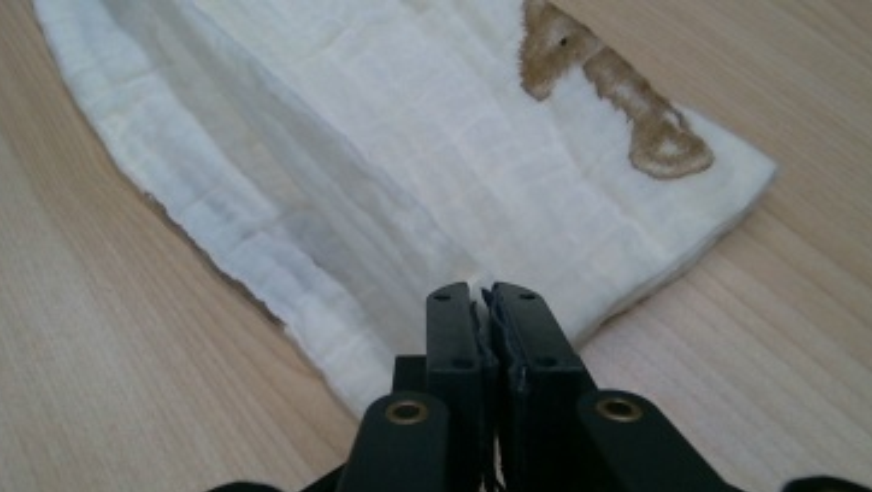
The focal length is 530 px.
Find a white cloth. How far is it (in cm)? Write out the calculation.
Location: (328, 129)
Edge pixels: (162, 206), (750, 206)
Apparent size = 750 - 162 = 588 px
True size ≈ 17.1 cm
Distance = focal length × true size / apparent size = 530 × 17.1 / 588 = 15.4 cm
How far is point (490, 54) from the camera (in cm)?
17.6
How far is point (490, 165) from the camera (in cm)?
15.6
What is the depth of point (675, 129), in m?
0.161
